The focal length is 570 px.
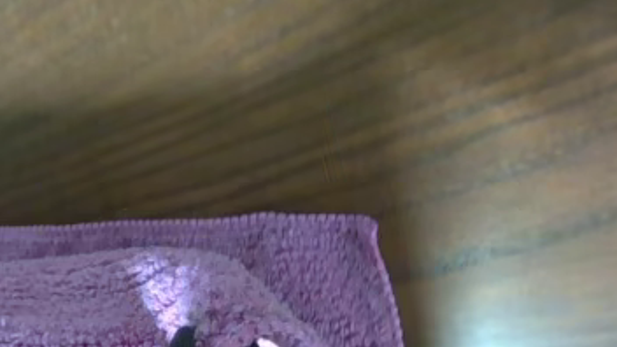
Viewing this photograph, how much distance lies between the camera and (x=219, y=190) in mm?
169

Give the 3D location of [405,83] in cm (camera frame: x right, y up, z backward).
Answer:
(2.3, 2.3, -14.8)

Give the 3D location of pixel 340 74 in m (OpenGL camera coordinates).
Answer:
(0.008, 0.026, -0.153)

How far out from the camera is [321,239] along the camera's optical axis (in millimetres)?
160

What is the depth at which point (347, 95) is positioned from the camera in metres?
0.153

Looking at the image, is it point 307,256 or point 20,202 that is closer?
point 307,256

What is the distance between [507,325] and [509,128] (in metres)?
0.049

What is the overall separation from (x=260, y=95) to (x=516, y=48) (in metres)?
0.064

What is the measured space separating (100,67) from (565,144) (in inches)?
5.16

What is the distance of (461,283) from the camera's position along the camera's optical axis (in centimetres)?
15.3

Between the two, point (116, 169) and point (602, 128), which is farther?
point (116, 169)

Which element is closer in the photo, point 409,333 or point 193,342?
point 193,342

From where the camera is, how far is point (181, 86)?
0.167m

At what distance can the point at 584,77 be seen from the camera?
137 millimetres

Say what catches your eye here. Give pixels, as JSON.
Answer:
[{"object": "cloth", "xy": [2, 309]}]

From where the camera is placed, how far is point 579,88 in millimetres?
138

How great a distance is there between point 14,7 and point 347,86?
119 millimetres

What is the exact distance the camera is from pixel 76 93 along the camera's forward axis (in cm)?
17.9
